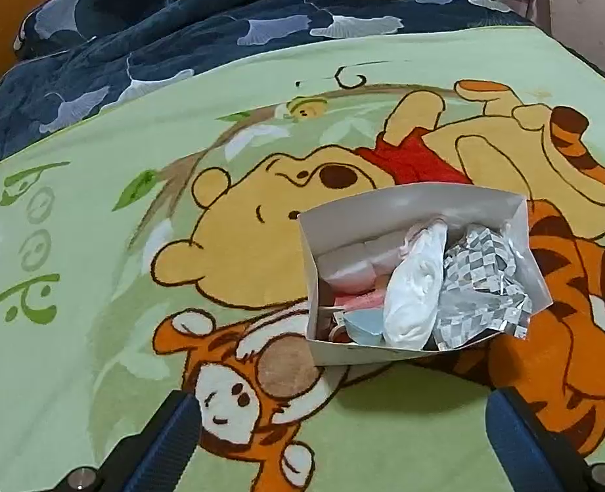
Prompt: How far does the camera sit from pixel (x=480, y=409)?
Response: Pixel (x=480, y=409) appears at a camera distance of 0.369 metres.

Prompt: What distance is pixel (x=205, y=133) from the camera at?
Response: Pixel (x=205, y=133) appears at a camera distance of 0.694 metres.

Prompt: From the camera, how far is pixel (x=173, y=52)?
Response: The depth of pixel (x=173, y=52) is 0.963 metres.

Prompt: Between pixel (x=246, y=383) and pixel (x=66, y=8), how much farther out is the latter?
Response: Seen from the camera, pixel (x=66, y=8) lies further off than pixel (x=246, y=383) by about 0.695 metres.

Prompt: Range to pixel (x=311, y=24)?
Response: Judging by eye, pixel (x=311, y=24) is 0.968 metres from the camera.

